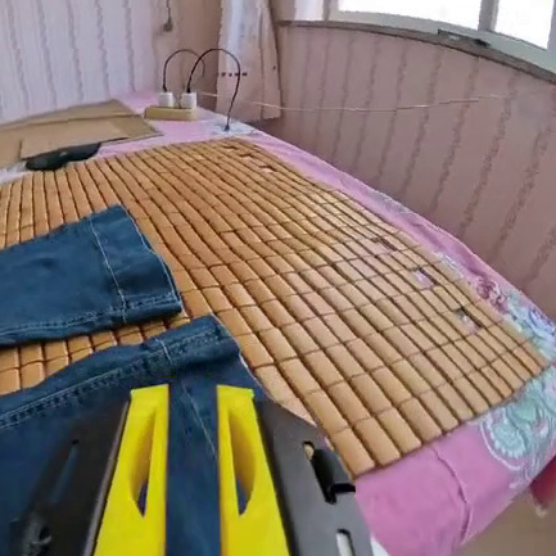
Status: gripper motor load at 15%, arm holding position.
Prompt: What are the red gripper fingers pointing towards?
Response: The gripper fingers are yellow, not red; they point towards the jeans.

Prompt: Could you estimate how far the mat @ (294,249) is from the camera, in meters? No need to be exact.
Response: 0.48 meters

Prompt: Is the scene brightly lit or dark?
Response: Brightly lit

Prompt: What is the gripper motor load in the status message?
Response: 15%

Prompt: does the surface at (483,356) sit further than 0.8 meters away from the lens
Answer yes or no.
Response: no

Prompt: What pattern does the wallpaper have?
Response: The wallpaper has wavy vertical stripes.

